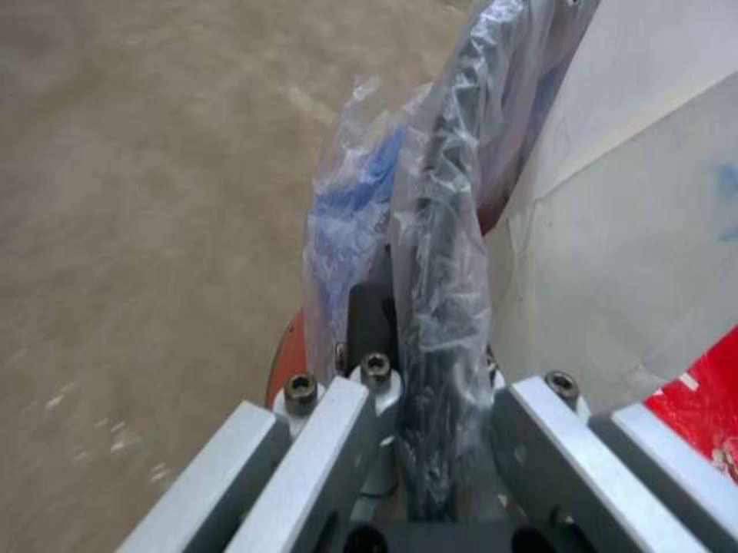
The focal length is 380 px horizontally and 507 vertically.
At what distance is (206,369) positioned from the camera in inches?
19.04

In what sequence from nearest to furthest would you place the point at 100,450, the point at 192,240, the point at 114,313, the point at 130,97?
1. the point at 100,450
2. the point at 114,313
3. the point at 192,240
4. the point at 130,97

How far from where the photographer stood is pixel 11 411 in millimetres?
404

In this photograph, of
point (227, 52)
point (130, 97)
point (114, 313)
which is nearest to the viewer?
point (114, 313)

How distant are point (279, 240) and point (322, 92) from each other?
0.316 m

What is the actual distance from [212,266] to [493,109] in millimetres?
508

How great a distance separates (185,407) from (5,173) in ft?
1.242

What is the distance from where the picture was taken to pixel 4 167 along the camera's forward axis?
1.745 ft

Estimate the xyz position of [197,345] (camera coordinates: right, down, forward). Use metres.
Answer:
(-0.228, 0.072, 0.494)

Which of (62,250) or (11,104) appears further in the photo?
(11,104)

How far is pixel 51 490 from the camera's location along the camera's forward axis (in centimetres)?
38.5

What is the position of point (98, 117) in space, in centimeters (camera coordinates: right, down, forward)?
(-45.0, -19.3, 61.3)

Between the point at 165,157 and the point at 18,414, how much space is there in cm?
34.1

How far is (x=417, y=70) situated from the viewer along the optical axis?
905 mm

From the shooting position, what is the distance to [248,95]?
2.408ft

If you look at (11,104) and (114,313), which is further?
(11,104)

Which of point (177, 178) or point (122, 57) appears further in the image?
point (122, 57)

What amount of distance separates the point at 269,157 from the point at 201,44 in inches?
10.99

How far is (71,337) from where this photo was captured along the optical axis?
453mm

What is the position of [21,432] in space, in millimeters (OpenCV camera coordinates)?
(-376, 129, 398)

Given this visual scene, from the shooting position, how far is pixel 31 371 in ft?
1.397

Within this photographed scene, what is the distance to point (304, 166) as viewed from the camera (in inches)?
26.79
